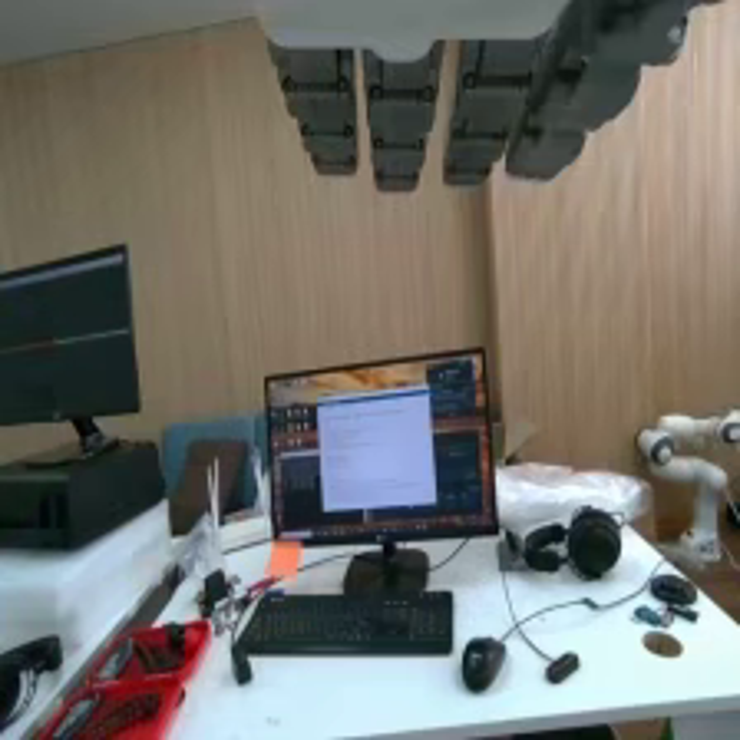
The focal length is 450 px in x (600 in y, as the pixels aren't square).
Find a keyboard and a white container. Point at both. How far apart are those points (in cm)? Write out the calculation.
Keyboard: pixel (407, 622), depth ≈ 89.7 cm
White container: pixel (77, 596), depth ≈ 99.4 cm
Offset across the image ≈ 72.4 cm
Depth offset = 99.4 − 89.7 = 9.7 cm
Total distance = √(offset across the image² + depth offset²) = √(72.4² + 9.7²) = 73.0 cm
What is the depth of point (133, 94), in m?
2.60
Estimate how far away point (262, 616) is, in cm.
98.4
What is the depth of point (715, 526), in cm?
233.6
